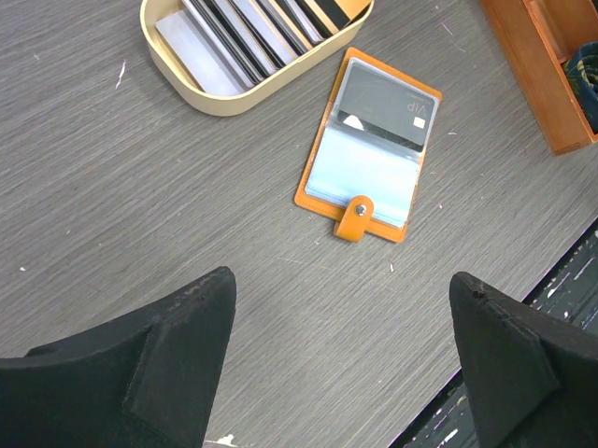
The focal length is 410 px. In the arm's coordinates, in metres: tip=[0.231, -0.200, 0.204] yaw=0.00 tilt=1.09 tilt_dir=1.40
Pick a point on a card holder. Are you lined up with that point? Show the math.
Card holder: pixel (351, 226)
Spot straight below the gripper: (270, 290)
Gap right in the image ≈ 0.062 m
Gap up in the image ≈ 0.052 m
Image right, in the arm's axes = (cos(yaw), sin(yaw)) = (cos(0.00), sin(0.00)) = (1.000, 0.000)
Image up, in the arm's axes = (-sin(yaw), cos(yaw)) = (0.000, 1.000)
Move = gap right * image right + gap up * image up = 0.062 * (1.000, 0.000) + 0.052 * (0.000, 1.000) = (0.062, 0.052) m
Target = tip + move = (0.231, -0.200) + (0.062, 0.052) = (0.293, -0.148) m
Distance to move = sqrt(0.062^2 + 0.052^2) = 0.081 m
Lined up (within 0.02 m)? 0.081 >= 0.02, so no
